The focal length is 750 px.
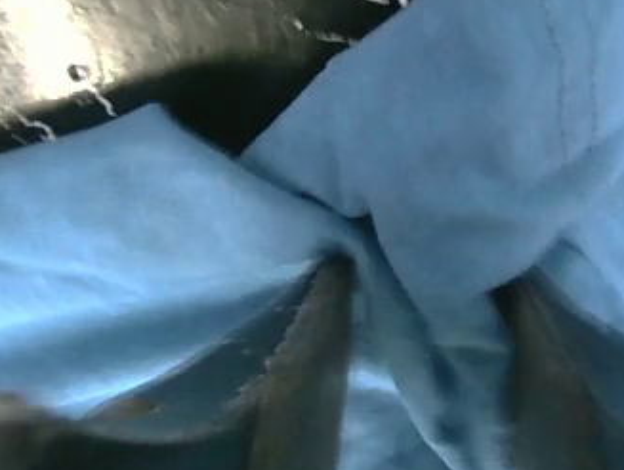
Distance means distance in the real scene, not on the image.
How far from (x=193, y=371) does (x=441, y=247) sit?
0.050m

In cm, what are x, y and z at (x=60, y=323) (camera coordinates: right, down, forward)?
(-4.6, 1.6, 15.1)

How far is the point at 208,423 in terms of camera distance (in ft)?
0.230

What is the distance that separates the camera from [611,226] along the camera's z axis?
0.135 m

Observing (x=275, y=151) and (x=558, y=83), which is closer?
(x=558, y=83)

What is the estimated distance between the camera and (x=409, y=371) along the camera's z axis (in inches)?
5.56

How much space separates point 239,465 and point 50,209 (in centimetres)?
8.4

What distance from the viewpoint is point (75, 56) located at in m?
0.134

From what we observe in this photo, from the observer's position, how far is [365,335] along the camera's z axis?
0.146m

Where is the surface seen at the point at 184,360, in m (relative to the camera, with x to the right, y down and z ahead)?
(-0.024, 0.024, 0.153)

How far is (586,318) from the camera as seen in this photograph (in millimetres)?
102

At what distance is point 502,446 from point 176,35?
0.315ft

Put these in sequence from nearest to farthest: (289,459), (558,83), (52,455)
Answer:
1. (52,455)
2. (289,459)
3. (558,83)

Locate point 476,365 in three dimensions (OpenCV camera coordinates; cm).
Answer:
(3.0, 2.4, 13.7)

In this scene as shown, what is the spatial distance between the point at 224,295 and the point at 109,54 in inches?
1.87

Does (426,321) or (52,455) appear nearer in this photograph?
(52,455)

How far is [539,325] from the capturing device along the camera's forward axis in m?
0.100

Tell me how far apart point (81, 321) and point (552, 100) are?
0.316ft

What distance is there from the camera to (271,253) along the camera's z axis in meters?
0.137

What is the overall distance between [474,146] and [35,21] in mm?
76

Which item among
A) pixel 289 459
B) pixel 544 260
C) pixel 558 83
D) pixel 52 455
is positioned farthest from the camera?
pixel 544 260

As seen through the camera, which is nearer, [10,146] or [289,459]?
[289,459]

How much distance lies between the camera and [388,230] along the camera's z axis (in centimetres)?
12.6
